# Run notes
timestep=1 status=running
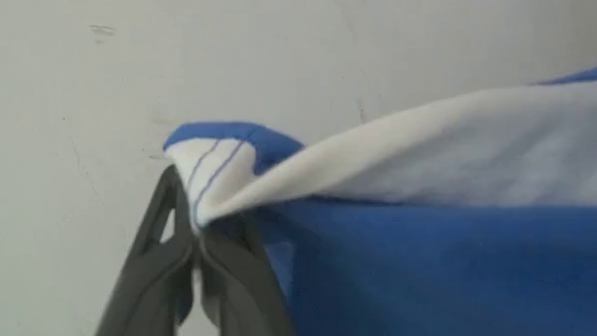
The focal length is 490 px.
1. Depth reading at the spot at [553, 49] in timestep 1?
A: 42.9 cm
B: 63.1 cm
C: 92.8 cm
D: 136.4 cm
A
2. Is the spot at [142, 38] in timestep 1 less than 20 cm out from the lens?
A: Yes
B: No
B
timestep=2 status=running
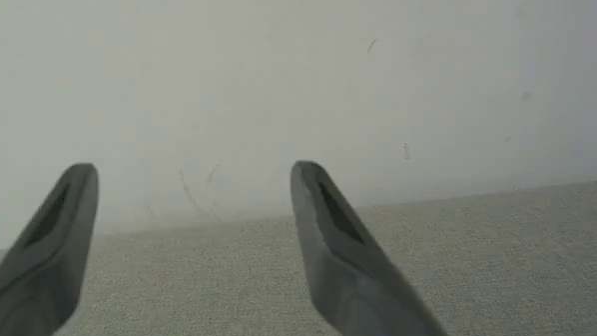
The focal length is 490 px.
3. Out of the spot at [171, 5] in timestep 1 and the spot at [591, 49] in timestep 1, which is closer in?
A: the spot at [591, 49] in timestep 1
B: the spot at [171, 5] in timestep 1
B
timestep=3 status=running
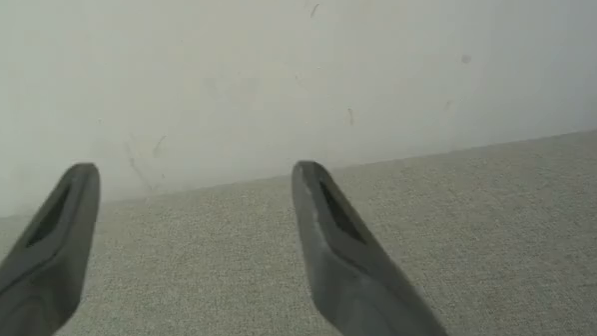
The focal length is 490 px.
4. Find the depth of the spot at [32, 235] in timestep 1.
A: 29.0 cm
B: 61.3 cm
A
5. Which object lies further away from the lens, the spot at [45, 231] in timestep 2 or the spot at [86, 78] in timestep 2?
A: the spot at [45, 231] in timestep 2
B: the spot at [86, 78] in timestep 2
B
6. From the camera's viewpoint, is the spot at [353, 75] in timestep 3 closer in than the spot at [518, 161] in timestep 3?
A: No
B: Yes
A
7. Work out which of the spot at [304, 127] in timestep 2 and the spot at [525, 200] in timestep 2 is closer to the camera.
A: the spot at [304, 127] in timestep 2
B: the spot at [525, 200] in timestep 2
B
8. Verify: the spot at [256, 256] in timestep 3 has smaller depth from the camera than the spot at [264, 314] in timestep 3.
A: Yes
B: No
B
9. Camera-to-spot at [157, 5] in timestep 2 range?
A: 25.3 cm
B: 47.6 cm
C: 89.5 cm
B
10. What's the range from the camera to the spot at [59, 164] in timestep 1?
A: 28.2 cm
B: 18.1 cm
A
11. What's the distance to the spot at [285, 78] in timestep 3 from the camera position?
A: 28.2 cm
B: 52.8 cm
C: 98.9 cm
B
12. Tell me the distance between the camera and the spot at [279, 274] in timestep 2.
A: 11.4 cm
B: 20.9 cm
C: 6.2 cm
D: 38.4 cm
D
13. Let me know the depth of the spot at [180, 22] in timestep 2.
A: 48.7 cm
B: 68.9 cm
A
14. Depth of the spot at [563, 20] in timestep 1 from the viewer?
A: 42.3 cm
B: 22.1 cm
A
